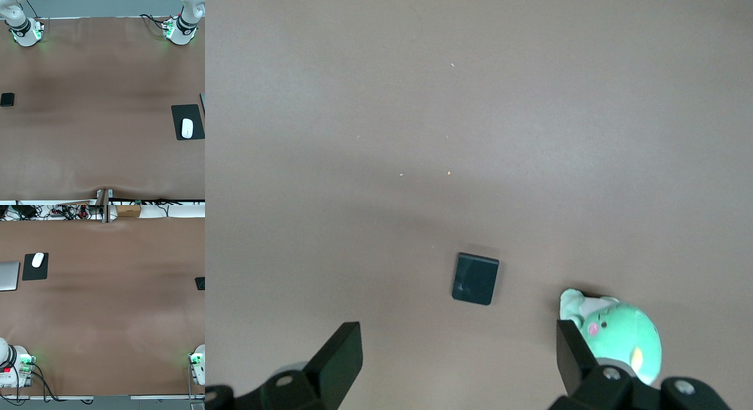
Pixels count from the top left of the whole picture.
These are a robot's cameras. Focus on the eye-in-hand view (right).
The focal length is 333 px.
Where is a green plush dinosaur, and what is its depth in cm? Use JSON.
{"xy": [620, 334], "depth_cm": 41.9}
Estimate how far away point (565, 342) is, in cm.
13.4
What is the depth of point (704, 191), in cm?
54.9
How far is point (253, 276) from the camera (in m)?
0.62
